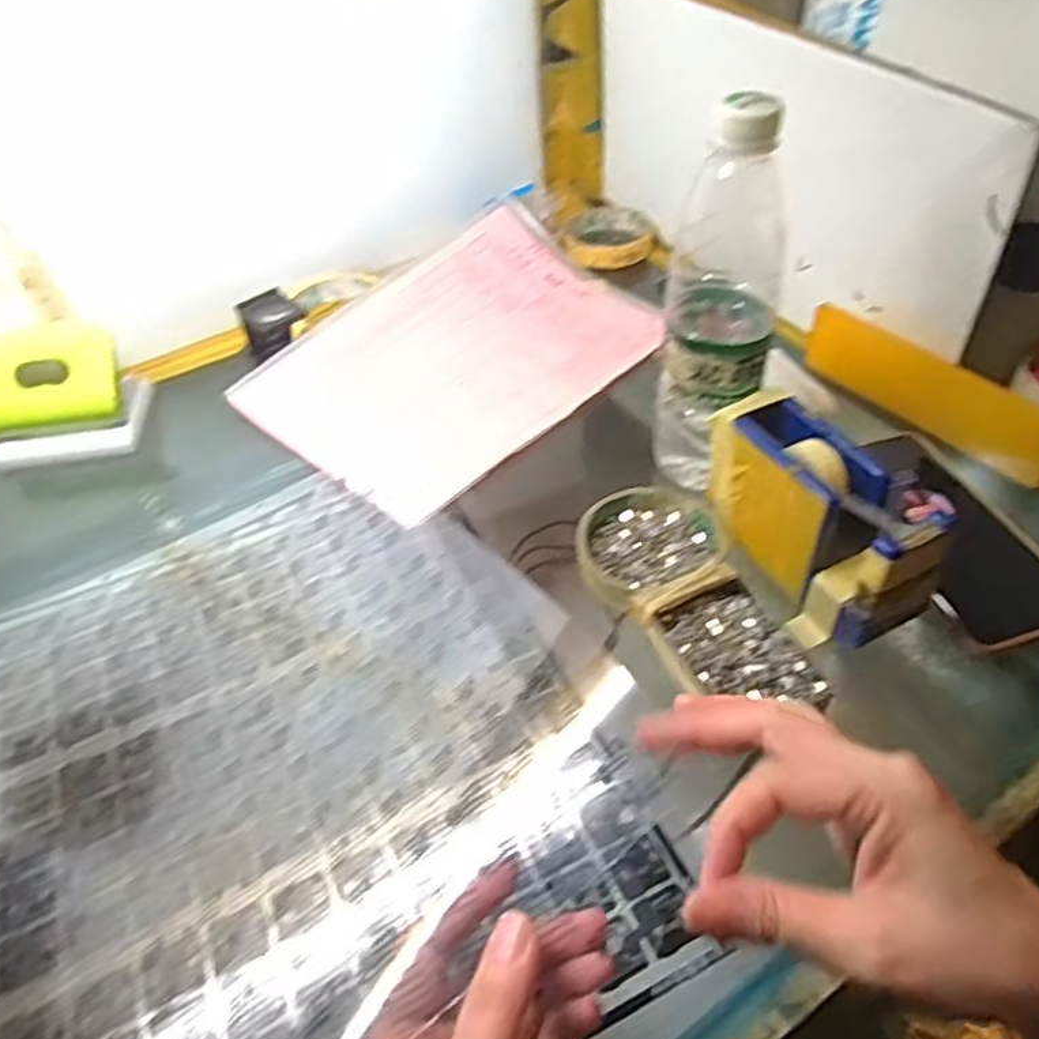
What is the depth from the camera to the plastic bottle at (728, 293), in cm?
46.1
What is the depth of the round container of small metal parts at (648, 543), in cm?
46.9
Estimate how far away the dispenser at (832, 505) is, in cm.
43.3
